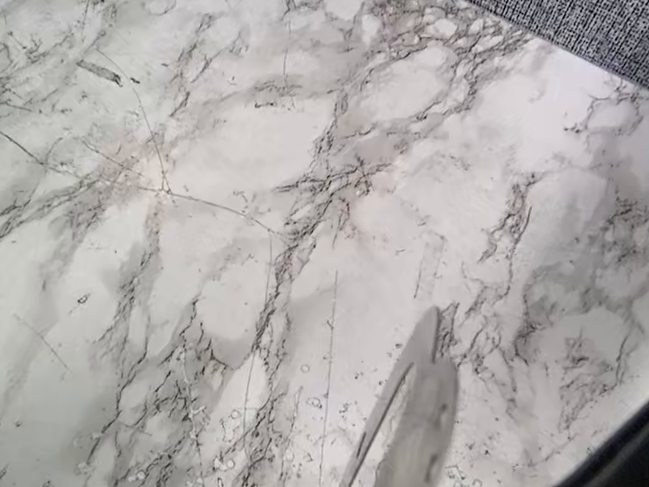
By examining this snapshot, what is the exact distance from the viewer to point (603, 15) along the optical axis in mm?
632

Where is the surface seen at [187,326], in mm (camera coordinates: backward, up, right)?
(-377, -53, -92)

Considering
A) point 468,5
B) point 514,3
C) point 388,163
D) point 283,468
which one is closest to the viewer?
point 283,468

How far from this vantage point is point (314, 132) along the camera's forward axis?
19.24 inches

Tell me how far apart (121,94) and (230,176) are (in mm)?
121

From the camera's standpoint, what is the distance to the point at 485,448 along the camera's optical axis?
0.361 m

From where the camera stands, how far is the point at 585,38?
2.147 feet

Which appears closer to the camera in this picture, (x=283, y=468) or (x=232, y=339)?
(x=283, y=468)

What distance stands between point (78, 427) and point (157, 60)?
30.8 centimetres

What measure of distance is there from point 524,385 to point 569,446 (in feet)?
0.142

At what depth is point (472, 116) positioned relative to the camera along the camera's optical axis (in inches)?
20.60

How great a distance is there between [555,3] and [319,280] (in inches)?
16.44

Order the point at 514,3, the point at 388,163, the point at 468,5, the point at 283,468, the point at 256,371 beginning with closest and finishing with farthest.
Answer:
1. the point at 283,468
2. the point at 256,371
3. the point at 388,163
4. the point at 468,5
5. the point at 514,3

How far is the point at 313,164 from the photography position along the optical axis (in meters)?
0.470

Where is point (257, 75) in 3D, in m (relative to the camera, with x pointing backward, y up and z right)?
(-0.517, 0.132, -0.059)

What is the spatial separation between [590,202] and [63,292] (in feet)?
1.325

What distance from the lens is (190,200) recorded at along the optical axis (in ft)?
1.426

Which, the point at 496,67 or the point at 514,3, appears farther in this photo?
the point at 514,3

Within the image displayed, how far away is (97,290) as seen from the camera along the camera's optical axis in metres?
0.383

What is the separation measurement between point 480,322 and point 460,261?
4.7cm

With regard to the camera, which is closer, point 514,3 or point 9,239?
point 9,239

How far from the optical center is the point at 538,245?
1.497 ft

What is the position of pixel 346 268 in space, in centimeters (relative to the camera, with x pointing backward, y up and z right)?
(-42.0, -1.9, 1.4)
